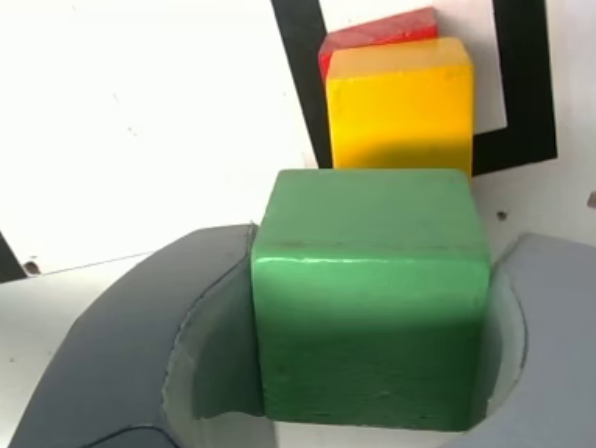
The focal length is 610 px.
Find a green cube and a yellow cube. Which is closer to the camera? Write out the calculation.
Green cube: pixel (370, 259), depth: about 9.7 cm
Yellow cube: pixel (398, 99), depth: about 16.8 cm
Compare the depths: 9.7 < 16.8
Closer to the camera: green cube
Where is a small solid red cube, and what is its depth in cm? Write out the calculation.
Pixel: (415, 25)
Endpoints: (318, 59), (433, 16)
Size in pixels = sqrt((433 - 318)^2 + (59 - 16)^2) = 123 px
Real size: about 4.3 cm
Distance from the camera = focal length * real size / size in pixels = 610 * 4.3 / 123 = 21.3 cm
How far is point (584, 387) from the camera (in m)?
0.069
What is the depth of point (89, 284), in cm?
32.5
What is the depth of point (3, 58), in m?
0.264
